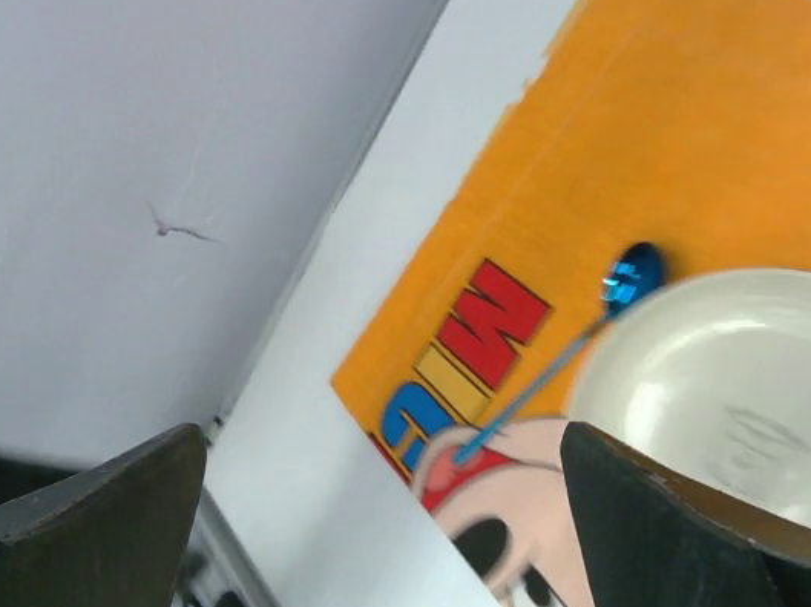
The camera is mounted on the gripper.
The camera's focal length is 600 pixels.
Is the gripper going to be short of the spoon seen at x=636, y=275 even after moving 10 inches in the direction it points? Return JSON. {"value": false}
Under 18 inches from my fingertips to the plate seen at x=742, y=377? Return JSON. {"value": true}
does the gripper need to shift left to line up with the spoon seen at x=636, y=275
Return JSON. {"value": false}
